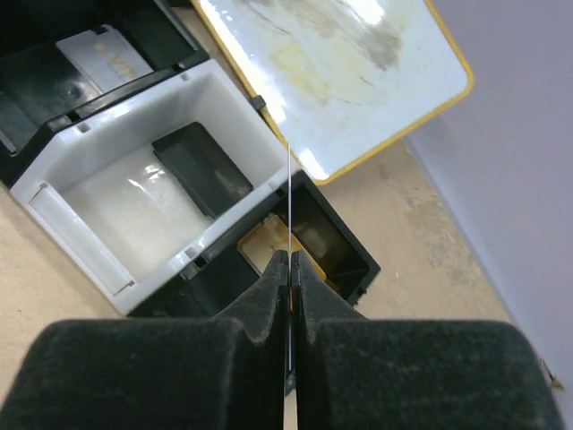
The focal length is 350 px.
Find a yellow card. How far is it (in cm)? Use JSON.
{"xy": [260, 245], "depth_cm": 35.4}
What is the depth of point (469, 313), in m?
0.481
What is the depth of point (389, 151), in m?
0.488
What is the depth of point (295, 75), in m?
0.374
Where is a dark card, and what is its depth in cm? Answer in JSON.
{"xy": [201, 166], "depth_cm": 34.2}
